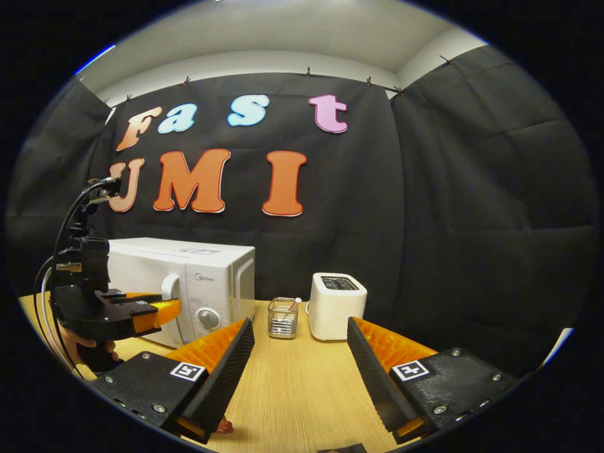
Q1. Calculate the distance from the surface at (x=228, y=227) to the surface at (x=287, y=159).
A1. 14.9 inches

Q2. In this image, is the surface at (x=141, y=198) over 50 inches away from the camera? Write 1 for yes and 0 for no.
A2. 0

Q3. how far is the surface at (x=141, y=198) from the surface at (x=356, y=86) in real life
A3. 50.5 inches

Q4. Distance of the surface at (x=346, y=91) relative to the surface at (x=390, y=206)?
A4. 28.7 inches

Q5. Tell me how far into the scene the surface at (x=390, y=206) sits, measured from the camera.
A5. 30.9 inches

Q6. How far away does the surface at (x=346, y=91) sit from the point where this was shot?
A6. 32.0 inches

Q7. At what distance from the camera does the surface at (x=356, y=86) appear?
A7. 32.8 inches

